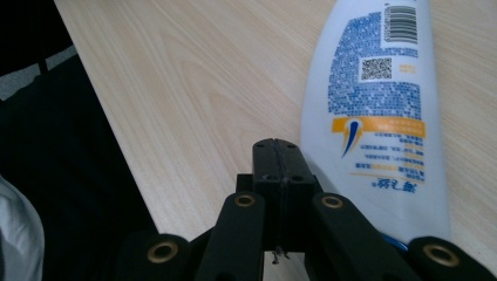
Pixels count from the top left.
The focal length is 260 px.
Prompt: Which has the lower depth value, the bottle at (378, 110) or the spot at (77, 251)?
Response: The nearer one is the bottle at (378, 110).

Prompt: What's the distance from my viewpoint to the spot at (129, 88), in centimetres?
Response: That's 19.1 cm.

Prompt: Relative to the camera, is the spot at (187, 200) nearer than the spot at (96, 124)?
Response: yes

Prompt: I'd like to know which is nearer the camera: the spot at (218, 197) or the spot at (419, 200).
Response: The spot at (419, 200) is closest.

